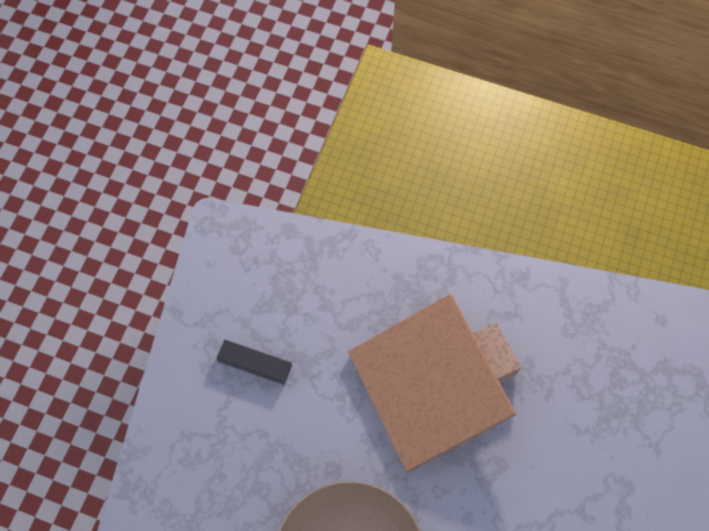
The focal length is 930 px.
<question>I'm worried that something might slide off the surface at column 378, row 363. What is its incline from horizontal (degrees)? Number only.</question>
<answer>21</answer>
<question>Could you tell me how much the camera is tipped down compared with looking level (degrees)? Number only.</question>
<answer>68</answer>
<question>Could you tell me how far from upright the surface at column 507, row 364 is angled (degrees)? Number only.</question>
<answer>89</answer>
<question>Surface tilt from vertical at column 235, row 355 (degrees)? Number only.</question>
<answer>90</answer>
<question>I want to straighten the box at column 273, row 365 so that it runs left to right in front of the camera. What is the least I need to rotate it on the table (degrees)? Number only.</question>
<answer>20</answer>
